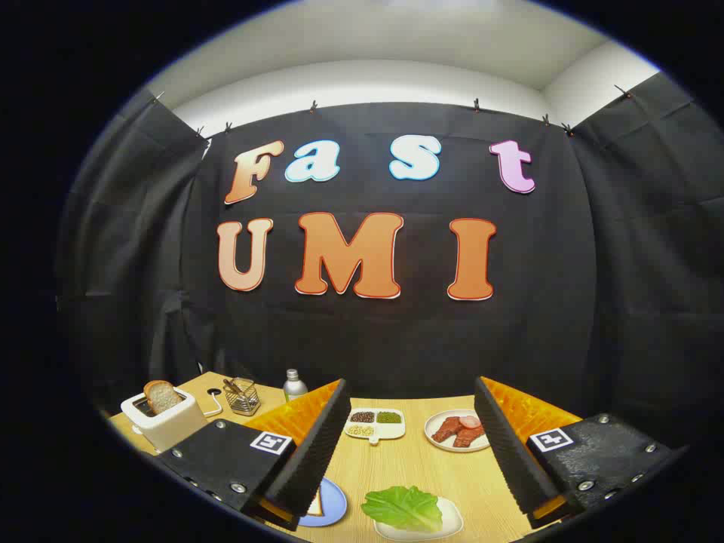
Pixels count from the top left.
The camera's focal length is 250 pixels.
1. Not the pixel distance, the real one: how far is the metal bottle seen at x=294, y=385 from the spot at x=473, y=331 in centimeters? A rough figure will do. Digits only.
57
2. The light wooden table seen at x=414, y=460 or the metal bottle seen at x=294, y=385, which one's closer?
light wooden table
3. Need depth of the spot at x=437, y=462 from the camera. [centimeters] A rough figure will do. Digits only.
35
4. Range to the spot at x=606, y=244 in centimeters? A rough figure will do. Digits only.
56
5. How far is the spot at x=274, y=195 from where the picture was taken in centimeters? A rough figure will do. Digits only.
86
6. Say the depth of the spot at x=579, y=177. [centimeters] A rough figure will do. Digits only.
64
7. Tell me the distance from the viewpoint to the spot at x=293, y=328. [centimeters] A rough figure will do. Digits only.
83
